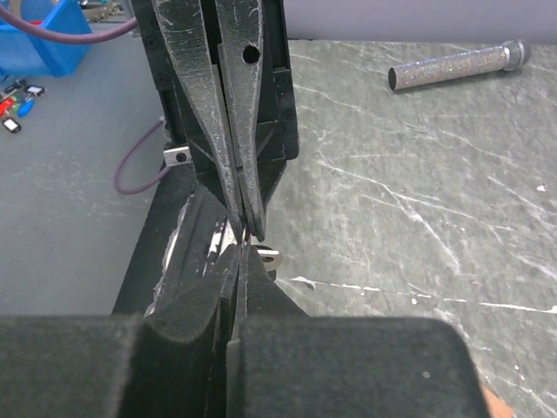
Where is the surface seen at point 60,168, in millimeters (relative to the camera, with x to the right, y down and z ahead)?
(-367, -68, 611)

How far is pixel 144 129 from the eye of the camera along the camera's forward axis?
2.124ft

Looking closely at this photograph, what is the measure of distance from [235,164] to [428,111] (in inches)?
22.48

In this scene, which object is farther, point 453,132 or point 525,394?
point 453,132

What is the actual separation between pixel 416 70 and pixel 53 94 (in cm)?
67.7

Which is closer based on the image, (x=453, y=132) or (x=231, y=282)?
(x=231, y=282)

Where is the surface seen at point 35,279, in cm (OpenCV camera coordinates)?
(-34.2, 9.8, 50.7)

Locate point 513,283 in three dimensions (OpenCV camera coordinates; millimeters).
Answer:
(289, 92, 481)

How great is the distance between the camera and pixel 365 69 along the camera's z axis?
70.4cm

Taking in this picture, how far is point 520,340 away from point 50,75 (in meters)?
0.898

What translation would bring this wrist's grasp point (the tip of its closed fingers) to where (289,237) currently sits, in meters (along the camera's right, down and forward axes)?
(0.029, 0.021, 0.379)

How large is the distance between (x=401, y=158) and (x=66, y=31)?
2.186 ft

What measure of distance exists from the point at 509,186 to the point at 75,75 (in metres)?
0.801

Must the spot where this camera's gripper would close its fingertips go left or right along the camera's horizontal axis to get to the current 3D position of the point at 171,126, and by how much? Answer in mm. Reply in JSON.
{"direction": "left", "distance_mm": 46}

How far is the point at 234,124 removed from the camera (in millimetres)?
158

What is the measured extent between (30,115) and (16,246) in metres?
0.289

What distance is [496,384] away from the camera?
0.422m

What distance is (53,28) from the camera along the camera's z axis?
0.663 m

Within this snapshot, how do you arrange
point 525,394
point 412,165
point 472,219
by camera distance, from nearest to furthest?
point 525,394, point 472,219, point 412,165

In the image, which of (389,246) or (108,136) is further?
(108,136)

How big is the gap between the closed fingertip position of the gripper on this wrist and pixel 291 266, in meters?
0.362

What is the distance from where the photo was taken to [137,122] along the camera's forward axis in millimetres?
657

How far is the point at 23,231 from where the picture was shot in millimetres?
550

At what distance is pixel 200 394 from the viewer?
5.7 cm

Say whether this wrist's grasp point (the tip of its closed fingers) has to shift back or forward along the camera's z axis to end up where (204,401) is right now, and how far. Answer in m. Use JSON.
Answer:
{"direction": "back", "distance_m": 0.089}

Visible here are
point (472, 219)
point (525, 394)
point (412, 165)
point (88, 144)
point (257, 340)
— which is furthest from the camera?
point (88, 144)

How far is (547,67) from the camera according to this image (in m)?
0.679
